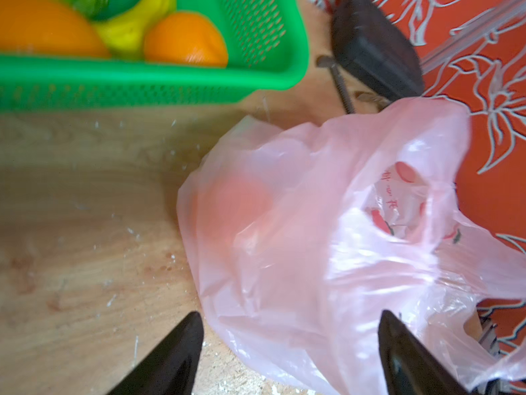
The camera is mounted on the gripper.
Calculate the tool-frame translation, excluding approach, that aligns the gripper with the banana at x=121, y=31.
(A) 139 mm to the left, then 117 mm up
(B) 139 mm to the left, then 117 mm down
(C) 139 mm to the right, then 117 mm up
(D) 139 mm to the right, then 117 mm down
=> A
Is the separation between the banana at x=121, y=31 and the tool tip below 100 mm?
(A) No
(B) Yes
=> A
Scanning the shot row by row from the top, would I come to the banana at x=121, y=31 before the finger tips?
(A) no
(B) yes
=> B
